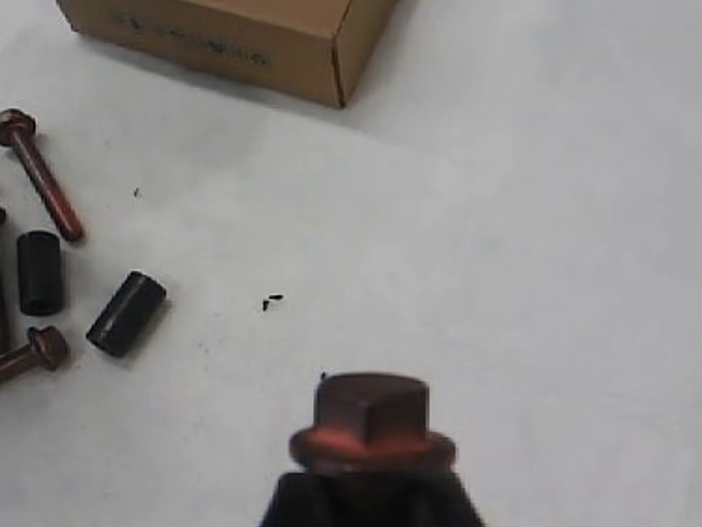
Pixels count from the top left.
Which sits in front relative to the camera, the copper bolt at [372, 428] or point [280, 255]?
Options: the copper bolt at [372, 428] | point [280, 255]
-> the copper bolt at [372, 428]
So how far away from us is point [42, 483] in this picture?
Options: 361 millimetres | 842 millimetres | 551 millimetres | 1287 millimetres
-> 361 millimetres
camera distance: point [303, 359] less than point [411, 53]?
Options: No | Yes
-> Yes
Estimate how far the copper bolt at [372, 428] lies from point [280, 255] in the physical scene.
Options: 297 millimetres | 545 millimetres
-> 297 millimetres
Depth of point [633, 270] from the viewer?
Options: 693 millimetres | 379 millimetres
-> 379 millimetres
